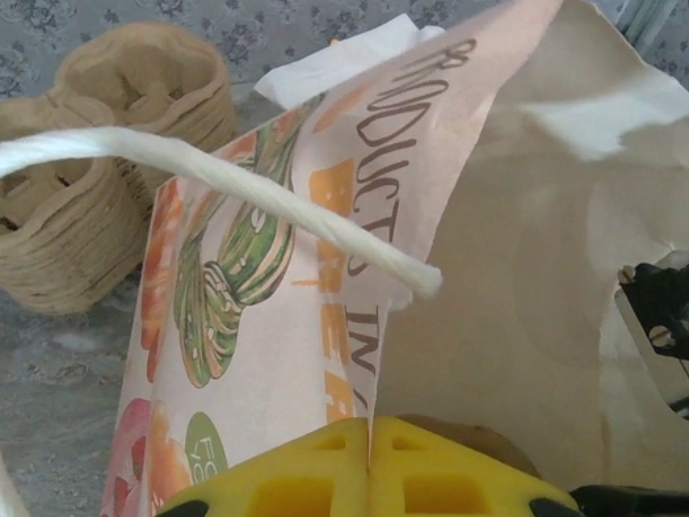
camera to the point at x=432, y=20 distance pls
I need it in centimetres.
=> Approx. 61.1 centimetres.
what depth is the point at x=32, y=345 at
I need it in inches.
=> Approx. 15.7 inches.
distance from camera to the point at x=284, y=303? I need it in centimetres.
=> Approx. 12.3 centimetres.
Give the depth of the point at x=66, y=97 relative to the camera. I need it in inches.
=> Approx. 14.1 inches.
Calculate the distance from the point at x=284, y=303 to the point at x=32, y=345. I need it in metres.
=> Approx. 0.361 metres.
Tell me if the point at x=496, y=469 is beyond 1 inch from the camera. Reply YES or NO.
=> YES.
